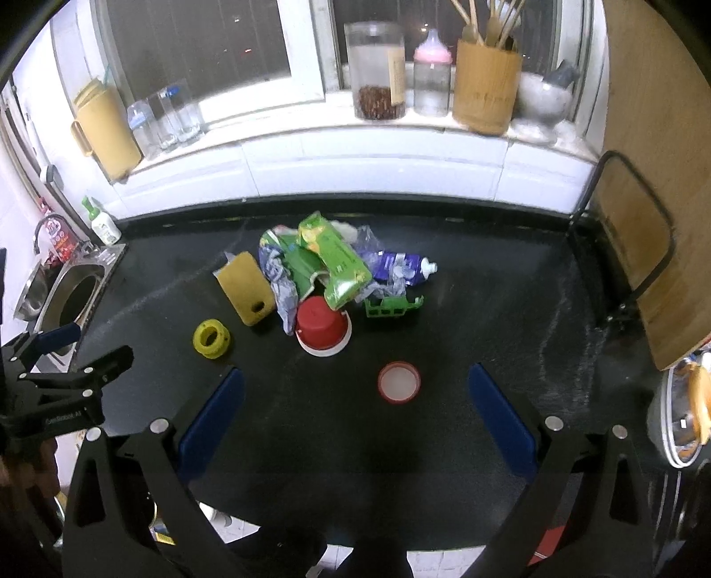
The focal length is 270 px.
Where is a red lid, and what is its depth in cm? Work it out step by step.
Position in the image: (400, 381)
Edge pixels: (377, 382), (421, 382)
Size in the image = 421 − 377 = 44 px
Physical size ≈ 5.3 cm
Depth = focal length × physical size / size in the image = 270 × 5.3 / 44 = 32.5 cm
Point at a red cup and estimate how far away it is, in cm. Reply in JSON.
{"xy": [323, 326], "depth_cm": 32.3}
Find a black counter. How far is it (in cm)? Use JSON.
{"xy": [489, 311], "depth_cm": 36.0}
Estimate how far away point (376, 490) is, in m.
0.247
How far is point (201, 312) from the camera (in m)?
0.399
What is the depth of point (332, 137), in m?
0.380
